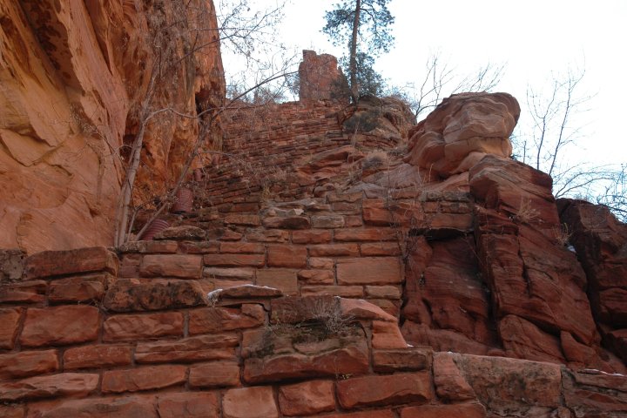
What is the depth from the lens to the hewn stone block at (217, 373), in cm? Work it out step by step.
Opposite edges: (187, 377), (239, 372)
Real size parallel to the image plane ≈ 33.4 cm
Apparent size = √((239 - 187)² + (377 - 372)²) = 52 px
Focal length ≈ 700 px
Distance from the camera = focal length × real size / apparent size = 700 × 33.4 / 52 = 449.6 cm
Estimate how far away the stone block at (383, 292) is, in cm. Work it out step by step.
Opposite edges: (365, 291), (401, 292)
Real size parallel to the image plane ≈ 36.2 cm
Apparent size = √((401 - 365)² + (292 - 291)²) = 36 px
Distance from the camera = focal length × real size / apparent size = 700 × 36.2 / 36 = 703.9 cm
